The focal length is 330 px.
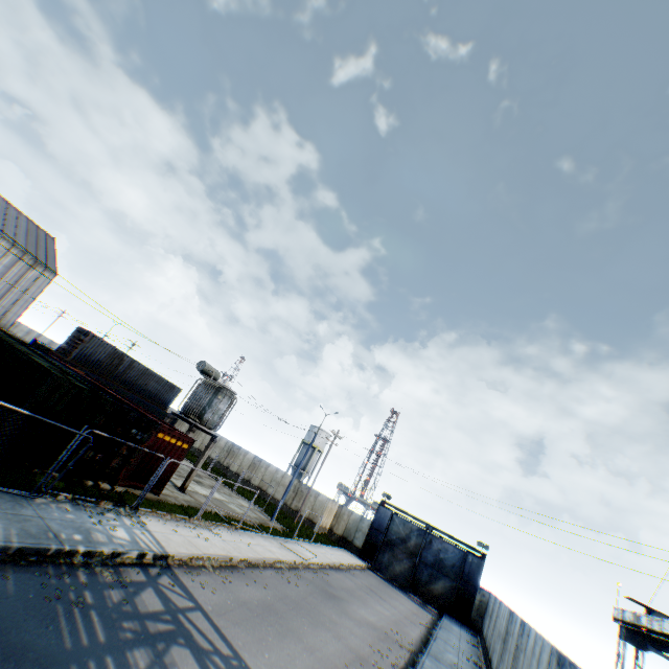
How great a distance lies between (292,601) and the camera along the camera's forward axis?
529 inches

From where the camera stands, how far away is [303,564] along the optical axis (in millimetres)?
20000

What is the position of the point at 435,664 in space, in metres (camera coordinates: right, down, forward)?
(4.47, 14.61, 14.82)

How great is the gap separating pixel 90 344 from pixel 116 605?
94.5 feet

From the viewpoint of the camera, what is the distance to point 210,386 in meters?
21.3

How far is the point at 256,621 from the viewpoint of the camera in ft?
33.7

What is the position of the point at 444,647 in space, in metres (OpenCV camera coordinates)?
(6.09, 17.29, 18.47)

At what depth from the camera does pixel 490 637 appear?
2091cm

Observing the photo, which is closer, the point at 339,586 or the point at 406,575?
the point at 339,586

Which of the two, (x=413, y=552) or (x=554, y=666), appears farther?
(x=413, y=552)

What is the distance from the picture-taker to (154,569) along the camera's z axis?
9.95 metres

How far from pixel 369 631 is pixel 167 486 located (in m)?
13.0

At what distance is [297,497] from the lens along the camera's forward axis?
3703 cm

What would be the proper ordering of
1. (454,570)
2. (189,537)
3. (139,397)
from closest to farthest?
(189,537) < (454,570) < (139,397)

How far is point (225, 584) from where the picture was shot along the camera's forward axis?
11.6 metres

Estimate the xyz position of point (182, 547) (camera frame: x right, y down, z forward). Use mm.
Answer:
(-5499, 7691, 12094)

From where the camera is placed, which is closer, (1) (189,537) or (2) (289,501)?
(1) (189,537)

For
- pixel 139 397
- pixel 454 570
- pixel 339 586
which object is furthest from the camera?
pixel 139 397

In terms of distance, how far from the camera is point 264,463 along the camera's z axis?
40.4 metres

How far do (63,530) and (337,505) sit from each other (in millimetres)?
33259

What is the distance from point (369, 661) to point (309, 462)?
46835 millimetres

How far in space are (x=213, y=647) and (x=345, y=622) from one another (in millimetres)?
8877

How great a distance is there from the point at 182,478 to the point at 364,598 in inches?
576
